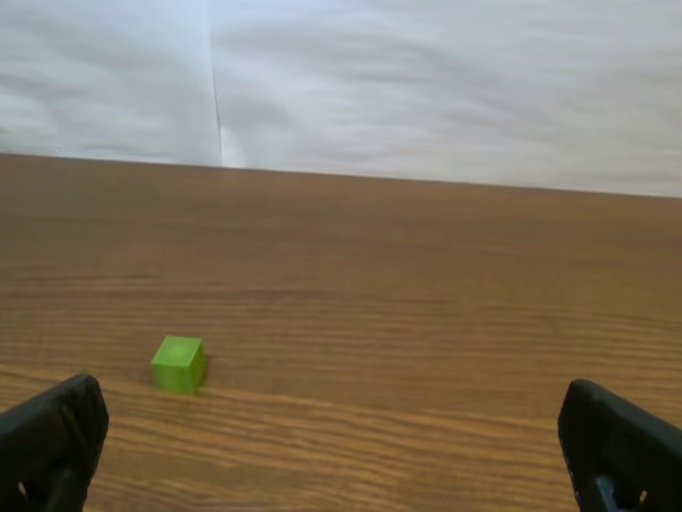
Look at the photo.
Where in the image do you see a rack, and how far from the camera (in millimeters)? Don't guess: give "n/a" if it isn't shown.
n/a

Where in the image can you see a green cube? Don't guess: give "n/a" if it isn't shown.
(178,361)

